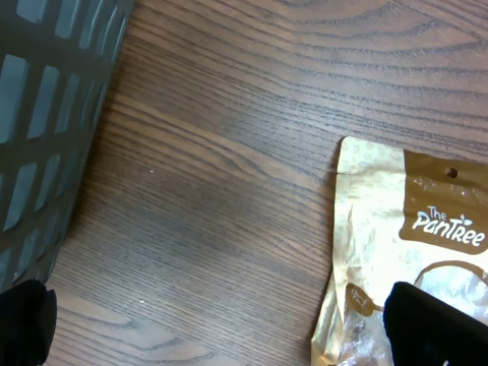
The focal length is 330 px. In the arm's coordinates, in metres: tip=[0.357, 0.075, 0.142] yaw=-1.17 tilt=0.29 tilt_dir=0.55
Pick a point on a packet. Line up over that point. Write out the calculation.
Packet: at (434, 212)
Going straight down, the gripper lands at: (216, 196)
Offset right in the image ~ 0.152 m
Offset up in the image ~ -0.006 m
Image right, in the arm's axes = (cos(yaw), sin(yaw)) = (cos(-1.17), sin(-1.17)) = (0.390, -0.921)
Image up, in the arm's axes = (-sin(yaw), cos(yaw)) = (0.921, 0.390)
Move = offset right * image right + offset up * image up = 0.152 * (0.390, -0.921) + (-0.006) * (0.921, 0.390) = (0.054, -0.142) m
Target = tip + move = (0.357, 0.075) + (0.054, -0.142) = (0.411, -0.067) m
Length of the move = sqrt(0.054**2 + (-0.142)**2) = 0.152 m
Lined up to begin with (within 0.02 m)? 0.152 >= 0.02, so no
